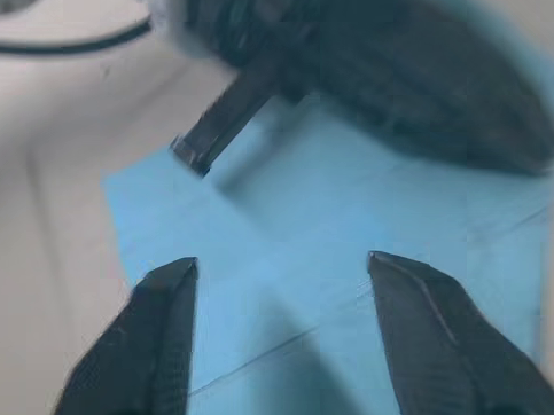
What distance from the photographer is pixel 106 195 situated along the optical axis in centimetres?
16.9

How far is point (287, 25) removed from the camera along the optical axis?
11.8 centimetres

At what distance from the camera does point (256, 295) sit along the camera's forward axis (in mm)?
124

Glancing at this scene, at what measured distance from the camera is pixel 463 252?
115 mm

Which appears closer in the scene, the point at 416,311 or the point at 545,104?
the point at 416,311

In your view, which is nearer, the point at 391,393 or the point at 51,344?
the point at 391,393

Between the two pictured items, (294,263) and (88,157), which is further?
(88,157)

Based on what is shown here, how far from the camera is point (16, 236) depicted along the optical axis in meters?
0.17

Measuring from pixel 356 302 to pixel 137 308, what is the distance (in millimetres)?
61

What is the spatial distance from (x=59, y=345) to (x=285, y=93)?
0.11 m

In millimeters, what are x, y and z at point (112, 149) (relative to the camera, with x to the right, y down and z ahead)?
(-68, -24, 182)

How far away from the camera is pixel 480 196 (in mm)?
121

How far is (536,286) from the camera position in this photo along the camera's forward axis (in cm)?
10.6

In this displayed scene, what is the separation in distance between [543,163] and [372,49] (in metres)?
0.05

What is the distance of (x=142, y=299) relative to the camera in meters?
0.07

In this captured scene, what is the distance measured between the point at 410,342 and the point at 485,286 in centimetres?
4.3

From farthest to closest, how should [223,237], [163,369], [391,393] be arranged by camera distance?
[223,237] > [391,393] > [163,369]

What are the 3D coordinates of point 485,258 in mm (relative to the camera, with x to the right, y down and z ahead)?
(51, 13, 113)

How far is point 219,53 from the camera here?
0.13 metres

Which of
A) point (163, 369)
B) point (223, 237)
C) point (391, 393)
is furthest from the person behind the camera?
point (223, 237)

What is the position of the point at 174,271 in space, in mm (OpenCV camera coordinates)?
(-19, 12, 83)

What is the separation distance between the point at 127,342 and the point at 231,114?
79 millimetres

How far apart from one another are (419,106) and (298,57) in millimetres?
34
